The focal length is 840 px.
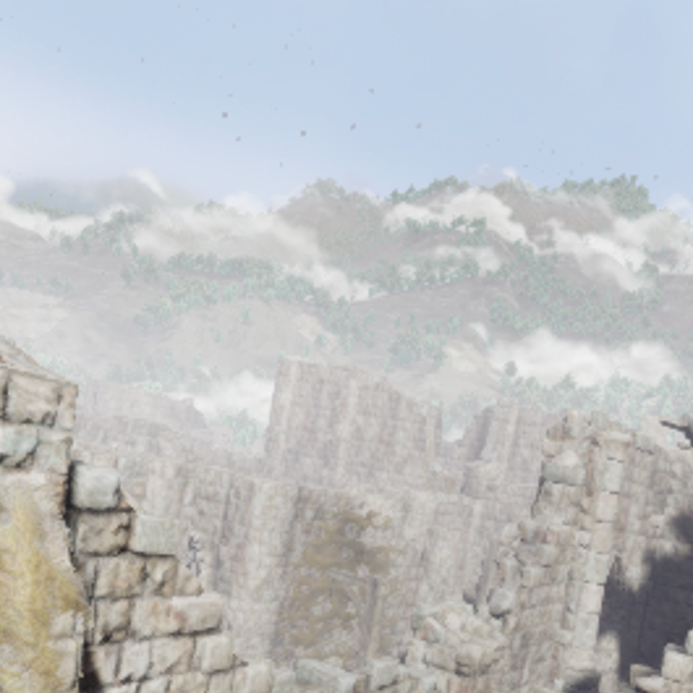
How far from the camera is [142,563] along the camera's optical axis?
25.6 ft

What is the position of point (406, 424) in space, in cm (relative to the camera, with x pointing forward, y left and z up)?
(4513, -332, -457)

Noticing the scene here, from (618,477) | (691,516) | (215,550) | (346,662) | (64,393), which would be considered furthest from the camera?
(346,662)

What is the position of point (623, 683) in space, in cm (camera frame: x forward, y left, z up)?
(2099, -757, -921)

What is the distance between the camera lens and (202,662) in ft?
27.9

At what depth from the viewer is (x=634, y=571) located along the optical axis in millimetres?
20920

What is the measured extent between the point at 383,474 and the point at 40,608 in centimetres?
4038

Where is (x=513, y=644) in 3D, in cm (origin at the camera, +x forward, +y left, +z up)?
(1515, -323, -578)

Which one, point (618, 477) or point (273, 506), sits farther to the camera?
point (273, 506)

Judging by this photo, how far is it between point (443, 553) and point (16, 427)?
25367 mm

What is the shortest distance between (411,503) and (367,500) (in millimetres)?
11134

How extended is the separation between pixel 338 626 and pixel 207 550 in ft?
16.2

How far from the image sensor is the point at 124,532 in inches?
300

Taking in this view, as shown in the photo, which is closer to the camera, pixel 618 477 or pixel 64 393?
pixel 64 393

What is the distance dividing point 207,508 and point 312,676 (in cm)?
1405

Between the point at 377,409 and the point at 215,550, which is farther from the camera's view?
the point at 377,409

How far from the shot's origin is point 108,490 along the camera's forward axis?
24.3 feet

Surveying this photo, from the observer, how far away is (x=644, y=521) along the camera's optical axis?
21211 millimetres

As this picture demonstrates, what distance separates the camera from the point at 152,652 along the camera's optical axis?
26.0 ft

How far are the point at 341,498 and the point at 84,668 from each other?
719 inches

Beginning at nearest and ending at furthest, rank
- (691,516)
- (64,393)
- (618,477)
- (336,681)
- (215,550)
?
(64,393)
(336,681)
(618,477)
(691,516)
(215,550)

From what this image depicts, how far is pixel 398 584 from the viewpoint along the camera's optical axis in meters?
27.9

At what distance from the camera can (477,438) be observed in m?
52.9
